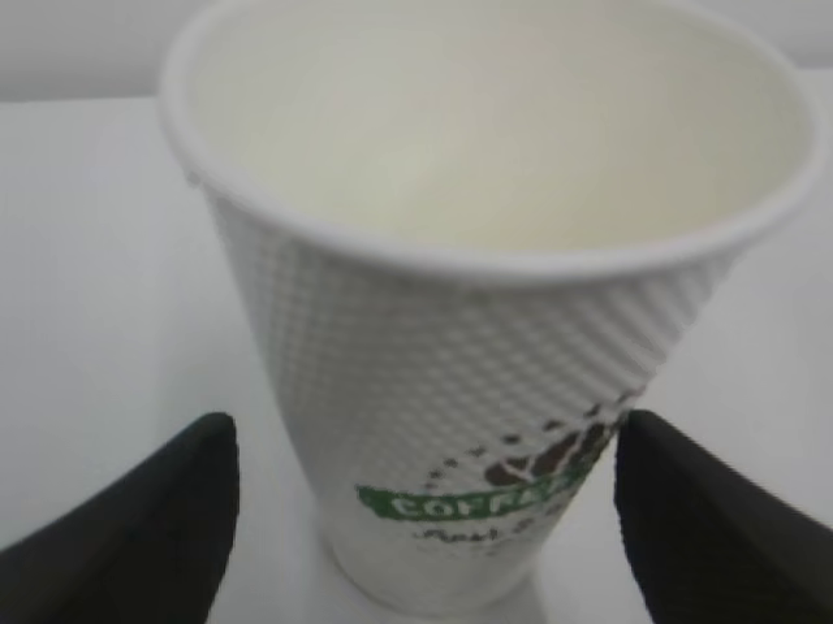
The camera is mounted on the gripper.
In camera terms, does the TCP go up or down to point at the cup at [495, 325]?
up
What's the camera's distance to the cup at [495, 325] in cm? Roughly is fine.
about 6 cm
